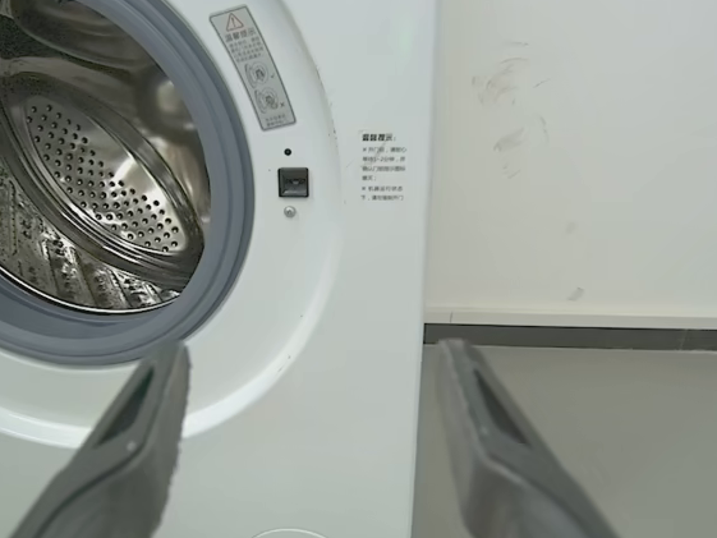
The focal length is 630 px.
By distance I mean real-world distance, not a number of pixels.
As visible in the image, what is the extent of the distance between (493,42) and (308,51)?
0.61m

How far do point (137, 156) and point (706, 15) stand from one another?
31.84 inches

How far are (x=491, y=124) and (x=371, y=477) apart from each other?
635 millimetres

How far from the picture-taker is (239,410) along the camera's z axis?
53.2cm

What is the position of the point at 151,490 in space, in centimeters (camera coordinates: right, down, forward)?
(-2.9, 3.1, 8.3)

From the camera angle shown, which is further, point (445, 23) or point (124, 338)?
point (445, 23)

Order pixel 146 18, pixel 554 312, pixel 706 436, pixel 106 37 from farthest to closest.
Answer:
pixel 554 312
pixel 706 436
pixel 106 37
pixel 146 18

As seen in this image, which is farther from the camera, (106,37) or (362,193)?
(106,37)

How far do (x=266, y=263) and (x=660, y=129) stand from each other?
751mm

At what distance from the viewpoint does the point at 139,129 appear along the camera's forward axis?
33.50 inches

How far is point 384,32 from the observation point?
40.6 centimetres

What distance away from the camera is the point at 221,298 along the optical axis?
514mm

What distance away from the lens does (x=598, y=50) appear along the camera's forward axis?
959 millimetres

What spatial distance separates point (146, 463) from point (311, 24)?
370 millimetres

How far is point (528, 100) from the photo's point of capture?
99.0 centimetres

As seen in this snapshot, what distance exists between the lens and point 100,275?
795mm

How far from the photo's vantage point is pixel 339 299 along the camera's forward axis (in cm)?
48.1

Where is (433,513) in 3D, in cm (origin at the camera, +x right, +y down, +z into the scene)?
(9.5, 31.4, 79.7)

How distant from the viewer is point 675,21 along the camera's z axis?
940 millimetres

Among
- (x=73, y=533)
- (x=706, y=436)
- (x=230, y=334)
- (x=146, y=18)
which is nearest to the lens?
(x=73, y=533)

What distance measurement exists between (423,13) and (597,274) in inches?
31.28

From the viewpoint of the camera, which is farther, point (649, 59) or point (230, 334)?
point (649, 59)

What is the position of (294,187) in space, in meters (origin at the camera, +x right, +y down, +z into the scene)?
(-0.049, -0.060, 0.467)
